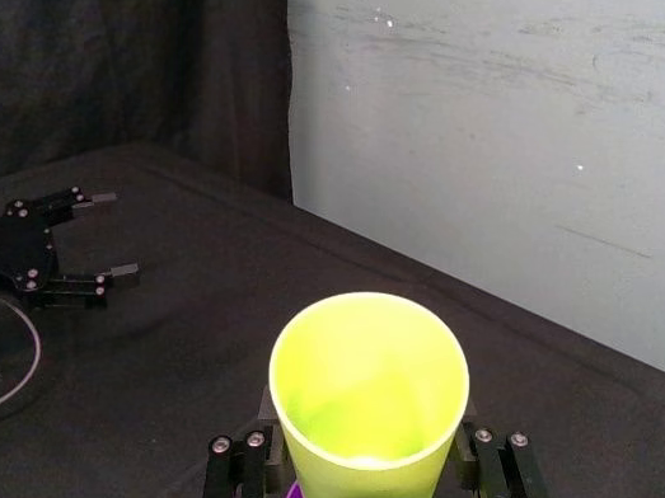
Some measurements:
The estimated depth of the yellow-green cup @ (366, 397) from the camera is 18.5cm.
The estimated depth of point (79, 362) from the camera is 40.4cm.
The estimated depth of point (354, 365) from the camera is 17.9cm.
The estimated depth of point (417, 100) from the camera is 76.1cm.
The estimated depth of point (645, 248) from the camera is 60.9cm.
